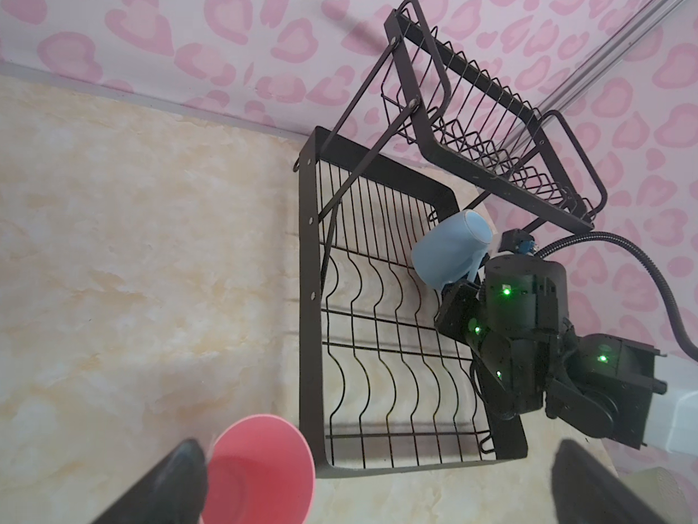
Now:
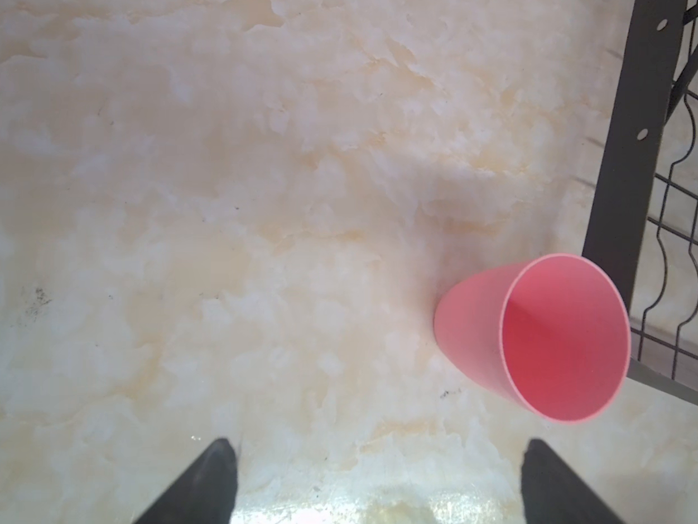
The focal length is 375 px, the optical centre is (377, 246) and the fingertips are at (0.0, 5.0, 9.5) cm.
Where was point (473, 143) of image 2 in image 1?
[193, 334]
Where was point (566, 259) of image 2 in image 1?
[253, 421]
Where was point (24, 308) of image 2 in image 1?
out of view
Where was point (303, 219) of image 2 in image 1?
[0, 476]
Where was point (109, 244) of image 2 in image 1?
out of view
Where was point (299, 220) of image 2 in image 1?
out of view
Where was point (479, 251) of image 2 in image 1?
[215, 424]
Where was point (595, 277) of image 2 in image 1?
[280, 429]
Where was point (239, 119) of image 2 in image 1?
out of view
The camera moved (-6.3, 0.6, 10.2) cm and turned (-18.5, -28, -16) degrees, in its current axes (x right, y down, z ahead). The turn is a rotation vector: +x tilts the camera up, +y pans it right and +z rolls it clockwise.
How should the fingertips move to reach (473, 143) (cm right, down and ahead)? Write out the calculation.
Same point in image 1: (193, 334)
Lens distortion: small
With the camera's turn undone = (193, 334) rotated by (18.5, 28, 16) degrees = (390, 184)
Disparity in x = 390 - 473 = -83 px
Pixels from centre = 390 - 377 = 13 px
Depth = (focal length * move right - pixels from centre * move ahead) / disparity = (375 * (-6.3) - 13 * 10.2) / (-83) = (-2362.5 - 132.6) / (-83) = -2495.1 / (-83) = 30.1 cm
Right of the camera ≈ 7.7 cm
Down from the camera ≈ -7.8 cm
From the fingertips = (right, down, depth) - fingertips = (7.7, -7.8, 30.1) - (0.0, 5.0, 9.5) = (7.7, -12.8, 20.6) cm
Would closing now pinch that exact spot? no
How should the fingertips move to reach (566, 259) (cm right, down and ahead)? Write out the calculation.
Same point in image 1: (253, 421)
Lens distortion: small
With the camera's turn undone = (253, 421) rotated by (18.5, 28, 16) degrees = (421, 272)
Disparity in x = 421 - 566 = -145 px
Pixels from centre = 421 - 377 = 44 px
Depth = (focal length * move right - pixels from centre * move ahead) / disparity = (375 * (-6.3) - 44 * 10.2) / (-145) = (-2362.5 - 448.8) / (-145) = -2811.3 / (-145) = 19.4 cm
Right of the camera = (x - centre x) * depth / focal length = (566 - 377) * 19.4 / 375 = 9.8 cm
Down from the camera = (y - centre y) * depth / focal length = (259 - 246) * 19.4 / 375 = 0.7 cm
From the fingertips = (right, down, depth) - fingertips = (9.8, 0.7, 19.4) - (0.0, 5.0, 9.5) = (9.8, -4.3, 9.9) cm
Would closing now pinch that exact spot? no
